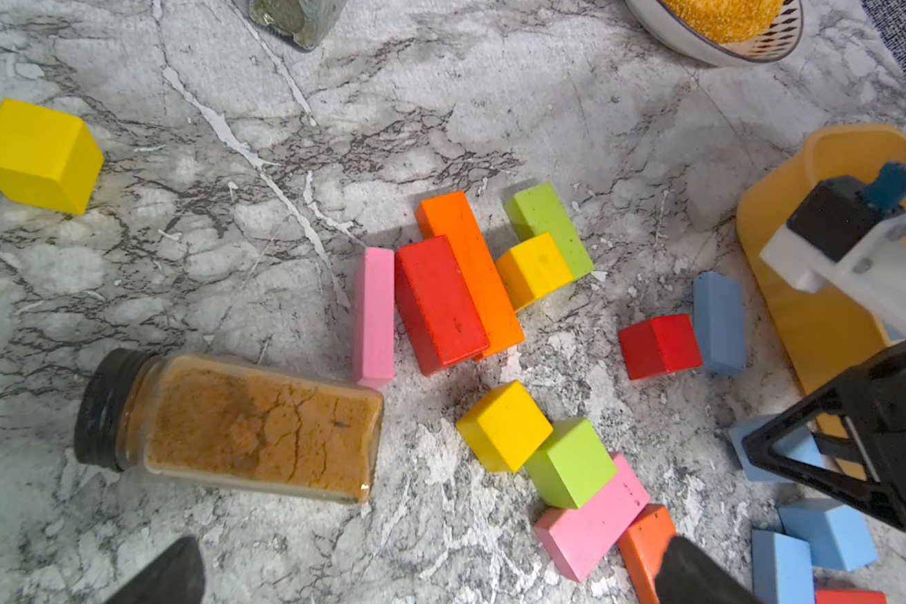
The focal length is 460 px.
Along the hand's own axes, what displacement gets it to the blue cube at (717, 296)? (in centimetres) 19.3 cm to the right / 4.8 cm down / 20.6 cm forward
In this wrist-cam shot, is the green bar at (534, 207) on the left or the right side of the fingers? right
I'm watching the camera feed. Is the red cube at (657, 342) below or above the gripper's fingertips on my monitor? above
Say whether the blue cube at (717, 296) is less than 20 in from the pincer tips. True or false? true
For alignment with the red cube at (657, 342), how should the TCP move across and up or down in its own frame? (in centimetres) 13.1 cm to the right / 4.9 cm down
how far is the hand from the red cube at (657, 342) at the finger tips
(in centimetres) roughly 20.9 cm
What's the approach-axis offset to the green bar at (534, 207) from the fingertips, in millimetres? roughly 204 mm
